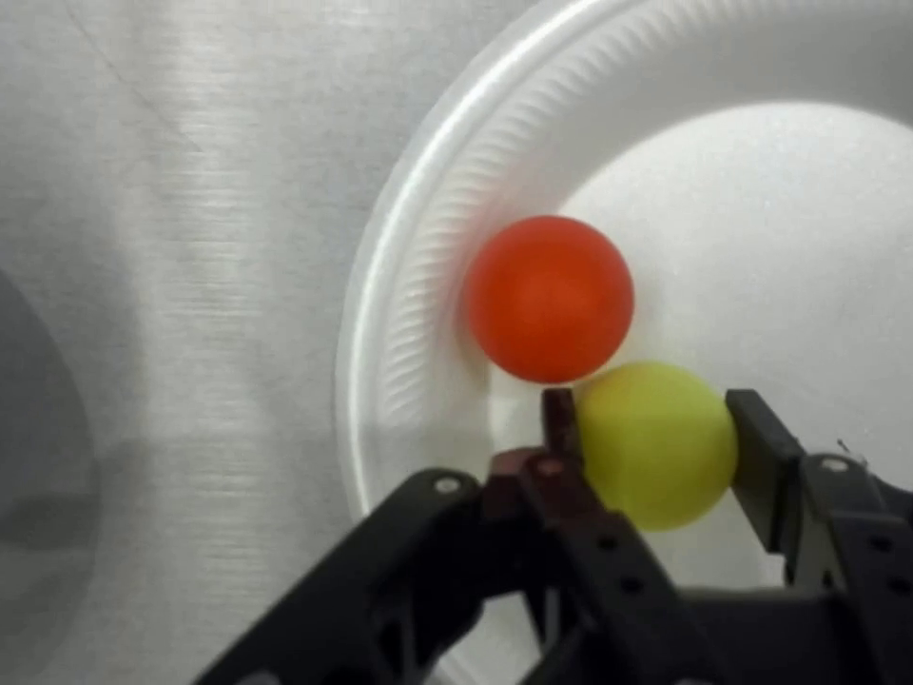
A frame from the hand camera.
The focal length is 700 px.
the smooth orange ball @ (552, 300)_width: 4 cm
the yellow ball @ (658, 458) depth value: 16 cm
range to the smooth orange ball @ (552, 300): 15 cm
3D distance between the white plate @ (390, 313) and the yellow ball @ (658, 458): 7 cm
